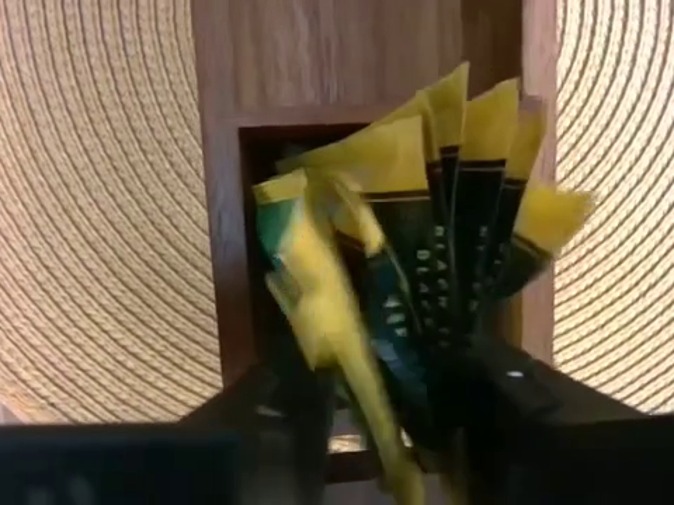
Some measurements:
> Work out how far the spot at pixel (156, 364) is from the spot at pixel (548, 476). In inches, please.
5.0in
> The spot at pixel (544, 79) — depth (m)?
0.093m
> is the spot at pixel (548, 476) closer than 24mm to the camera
No
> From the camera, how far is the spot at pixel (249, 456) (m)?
0.038m
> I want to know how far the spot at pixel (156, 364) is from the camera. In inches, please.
6.0in
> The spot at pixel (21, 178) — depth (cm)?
14.0cm
